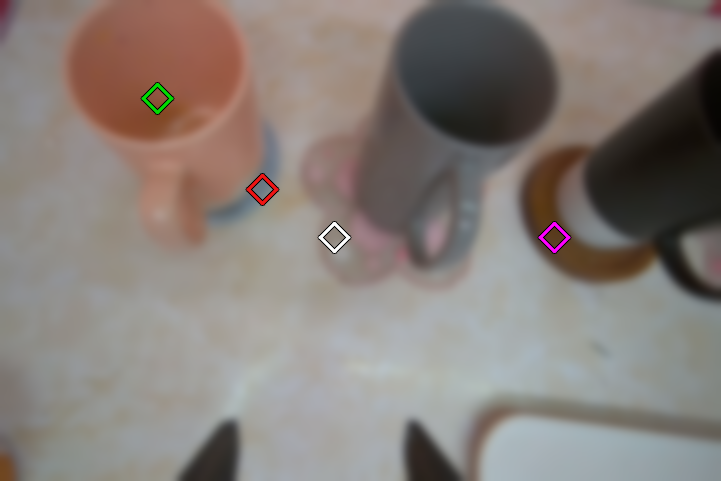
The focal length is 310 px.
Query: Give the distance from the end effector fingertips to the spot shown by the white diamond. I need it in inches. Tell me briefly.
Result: The spot shown by the white diamond is 6.3 in away.
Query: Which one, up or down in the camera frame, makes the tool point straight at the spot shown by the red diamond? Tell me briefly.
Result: Up, as the camera sees it.
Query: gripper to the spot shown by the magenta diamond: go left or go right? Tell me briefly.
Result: Pretty sure it's right.
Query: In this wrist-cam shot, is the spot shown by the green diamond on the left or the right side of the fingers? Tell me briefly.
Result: From what I can see, left.
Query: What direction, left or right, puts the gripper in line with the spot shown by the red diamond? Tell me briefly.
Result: Should be left.
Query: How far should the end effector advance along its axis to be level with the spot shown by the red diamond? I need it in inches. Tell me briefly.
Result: Approx. 6.9 in.
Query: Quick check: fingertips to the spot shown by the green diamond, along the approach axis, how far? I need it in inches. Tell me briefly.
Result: The spot shown by the green diamond is 6.8 in ahead.
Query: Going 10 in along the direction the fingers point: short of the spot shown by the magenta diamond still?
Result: No
